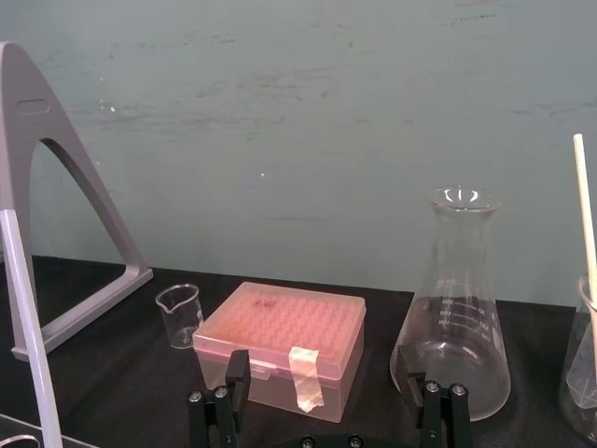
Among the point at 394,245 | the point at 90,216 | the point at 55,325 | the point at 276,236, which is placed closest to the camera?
the point at 55,325

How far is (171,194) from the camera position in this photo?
78.2 centimetres

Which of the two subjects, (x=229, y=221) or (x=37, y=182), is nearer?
(x=229, y=221)

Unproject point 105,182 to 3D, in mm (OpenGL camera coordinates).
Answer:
(-443, 107, -824)

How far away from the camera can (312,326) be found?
279 millimetres

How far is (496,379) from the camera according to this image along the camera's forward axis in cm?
25.6

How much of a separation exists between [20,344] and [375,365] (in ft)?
1.072

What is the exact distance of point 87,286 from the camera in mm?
475

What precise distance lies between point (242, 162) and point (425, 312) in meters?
0.524

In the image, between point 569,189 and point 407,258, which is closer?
point 569,189

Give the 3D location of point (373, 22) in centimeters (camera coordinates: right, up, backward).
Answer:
(10.5, 30.4, -53.6)

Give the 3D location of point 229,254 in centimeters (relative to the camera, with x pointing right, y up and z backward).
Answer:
(-15.7, -5.3, -79.9)

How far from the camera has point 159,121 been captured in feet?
2.358

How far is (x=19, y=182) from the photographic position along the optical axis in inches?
12.55

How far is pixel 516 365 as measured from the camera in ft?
0.964

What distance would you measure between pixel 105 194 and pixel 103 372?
19.0 centimetres

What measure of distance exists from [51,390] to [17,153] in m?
0.257

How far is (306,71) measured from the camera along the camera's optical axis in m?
0.594

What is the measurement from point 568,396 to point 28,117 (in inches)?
18.67

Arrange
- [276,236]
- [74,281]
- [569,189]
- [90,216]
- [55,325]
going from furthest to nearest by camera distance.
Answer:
[90,216], [276,236], [569,189], [74,281], [55,325]

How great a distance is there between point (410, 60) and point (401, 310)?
0.377 m

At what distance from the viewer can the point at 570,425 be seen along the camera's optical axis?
0.242 meters

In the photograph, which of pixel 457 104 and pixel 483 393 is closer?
pixel 483 393
